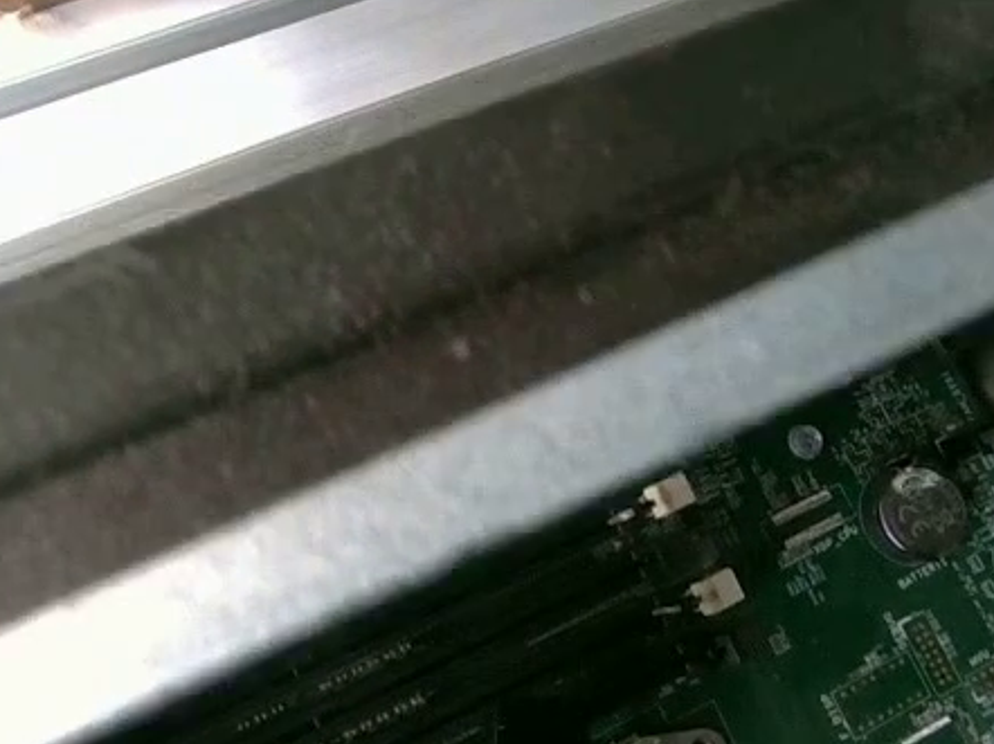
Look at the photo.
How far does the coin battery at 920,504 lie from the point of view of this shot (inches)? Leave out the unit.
7.5
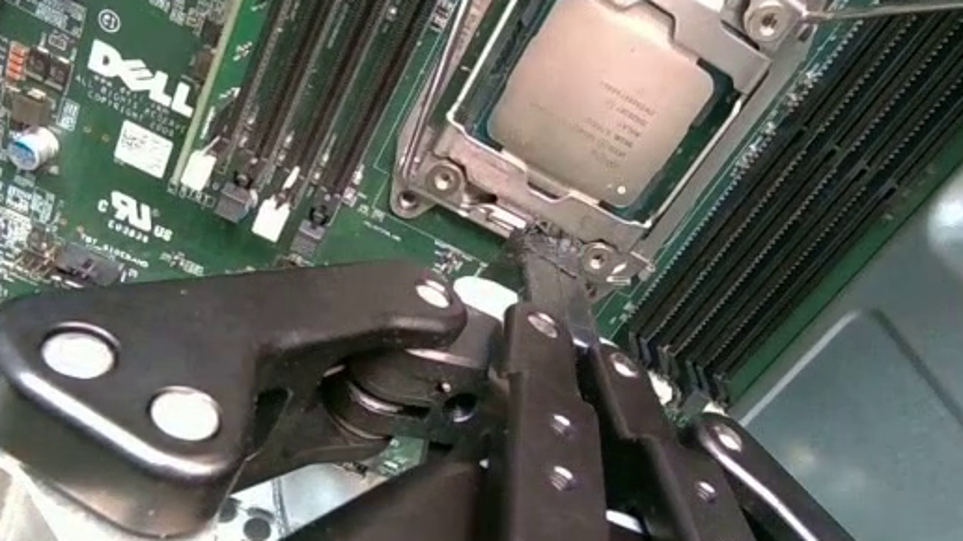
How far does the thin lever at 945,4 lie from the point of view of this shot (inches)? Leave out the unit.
5.1
